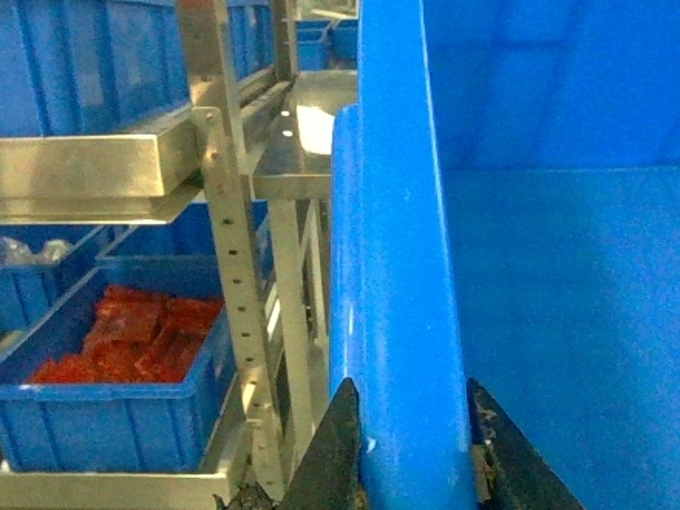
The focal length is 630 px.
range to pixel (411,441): 8 centimetres
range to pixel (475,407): 9 centimetres
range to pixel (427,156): 11 centimetres
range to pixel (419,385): 9 centimetres
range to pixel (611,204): 30 centimetres
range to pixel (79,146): 69 centimetres
